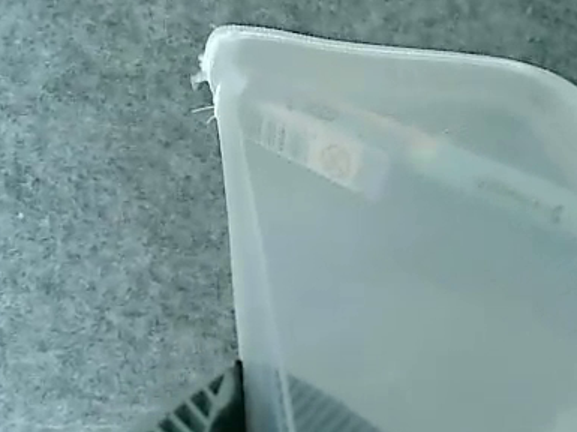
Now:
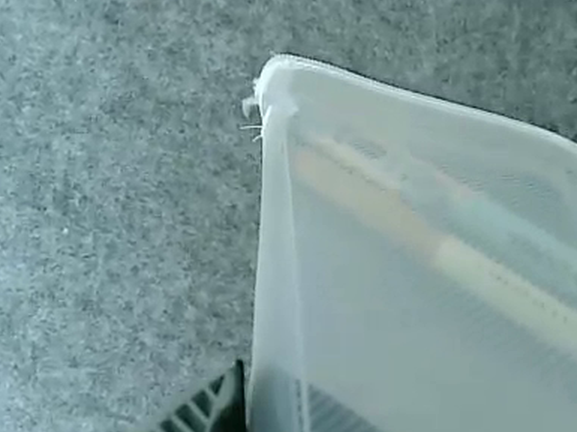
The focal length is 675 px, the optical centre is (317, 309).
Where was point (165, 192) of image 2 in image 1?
[118, 168]
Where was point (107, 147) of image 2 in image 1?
[54, 127]
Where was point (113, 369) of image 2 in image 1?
[82, 351]
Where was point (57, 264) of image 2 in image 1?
[16, 250]
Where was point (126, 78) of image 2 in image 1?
[67, 55]
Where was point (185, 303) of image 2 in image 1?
[148, 279]
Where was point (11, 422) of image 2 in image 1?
out of view
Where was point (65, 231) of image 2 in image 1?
[20, 216]
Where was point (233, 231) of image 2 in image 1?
[190, 203]
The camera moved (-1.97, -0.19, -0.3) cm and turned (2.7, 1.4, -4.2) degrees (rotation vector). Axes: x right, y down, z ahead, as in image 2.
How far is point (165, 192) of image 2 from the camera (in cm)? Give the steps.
Same point in image 1: (118, 168)
Lens distortion: small
Without the rotation = (118, 168) rotated by (-2.7, -1.4, 4.2) degrees = (112, 185)
Parallax in x = 112 − 165 = -53 px
Pixels from centre = 112 − 317 = -205 px
Depth = (focal length × move right − pixels from centre × move ahead) / parallax = (675 × (-1.97) − (-205) × (-0.3)) / (-53) = (-1329.75 − 61.5) / (-53) = -1391.25 / (-53) = 26.2 cm
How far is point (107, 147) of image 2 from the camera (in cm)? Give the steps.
Same point in image 1: (54, 127)
Lens distortion: small
Without the rotation = (54, 127) rotated by (-2.7, -1.4, 4.2) degrees = (51, 140)
Parallax in x = 51 − 107 = -56 px
Pixels from centre = 51 − 317 = -266 px
Depth = (focal length × move right − pixels from centre × move ahead) / parallax = (675 × (-1.97) − (-266) × (-0.3)) / (-56) = (-1329.75 − 79.8) / (-56) = -1409.55 / (-56) = 25.2 cm
